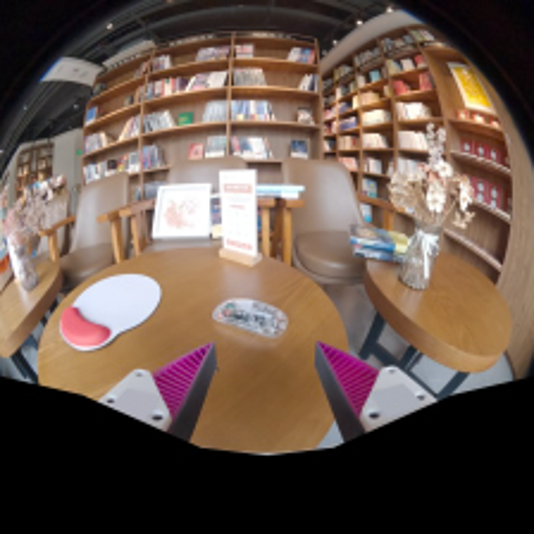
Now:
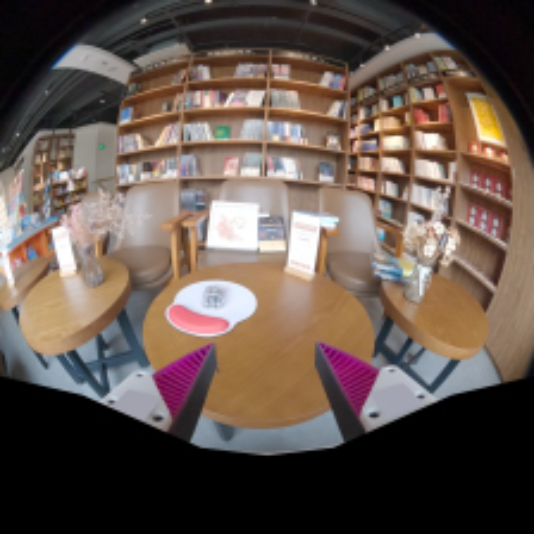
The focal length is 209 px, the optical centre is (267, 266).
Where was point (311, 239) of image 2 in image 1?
[246, 205]
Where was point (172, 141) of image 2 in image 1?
[134, 134]
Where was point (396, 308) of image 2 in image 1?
[390, 300]
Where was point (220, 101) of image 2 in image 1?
[181, 87]
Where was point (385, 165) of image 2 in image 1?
[366, 142]
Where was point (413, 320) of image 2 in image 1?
[417, 318]
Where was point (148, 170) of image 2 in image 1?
[113, 167]
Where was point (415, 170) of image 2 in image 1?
[400, 142]
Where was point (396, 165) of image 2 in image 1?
[378, 140]
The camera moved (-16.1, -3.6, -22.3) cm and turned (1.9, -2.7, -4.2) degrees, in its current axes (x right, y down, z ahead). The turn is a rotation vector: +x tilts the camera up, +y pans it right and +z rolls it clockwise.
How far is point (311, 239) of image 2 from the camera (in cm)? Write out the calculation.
In image 1: (246, 205)
Lens distortion: small
Corrected for the turn = (246, 205) rotated by (-1.9, 2.7, 4.2) degrees = (260, 212)
Parallax in x = 260 − 311 = -51 px
Pixels from centre = 260 − 267 = -7 px
Depth = (focal length × move right − pixels from centre × move ahead) ÷ parallax = (209 × (-16.1) − (-7) × (-22.3)) ÷ (-51) = (-3364.9 − 156.1) ÷ (-51) = -3521 ÷ (-51) = 69.0 cm
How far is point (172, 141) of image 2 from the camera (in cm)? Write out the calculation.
In image 1: (134, 134)
Lens distortion: too large to triangulate
Depth ≈ 174.7 cm
